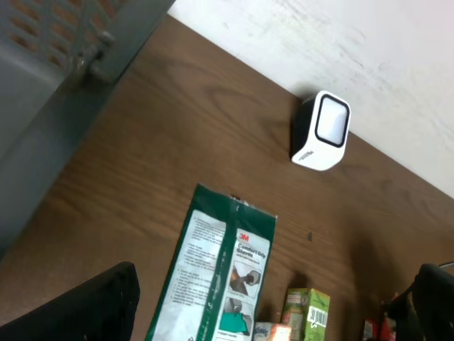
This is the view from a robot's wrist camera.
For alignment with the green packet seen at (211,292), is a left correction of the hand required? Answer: Yes.
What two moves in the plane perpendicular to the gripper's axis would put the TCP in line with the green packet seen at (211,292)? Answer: 0.079 meters left, 0.237 meters down.
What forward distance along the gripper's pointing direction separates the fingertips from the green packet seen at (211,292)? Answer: 0.211 meters.
